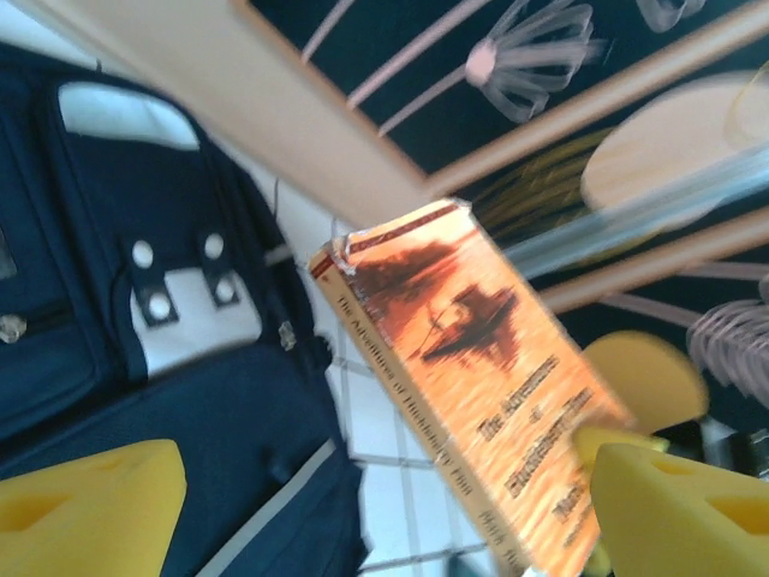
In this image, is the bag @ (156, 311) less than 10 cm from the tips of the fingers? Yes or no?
No
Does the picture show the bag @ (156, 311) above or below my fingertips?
Above
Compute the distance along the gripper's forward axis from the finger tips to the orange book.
11.6 cm
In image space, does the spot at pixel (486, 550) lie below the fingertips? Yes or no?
Yes
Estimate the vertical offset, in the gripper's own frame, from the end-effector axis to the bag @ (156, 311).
6.7 cm down
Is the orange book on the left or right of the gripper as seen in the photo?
Right
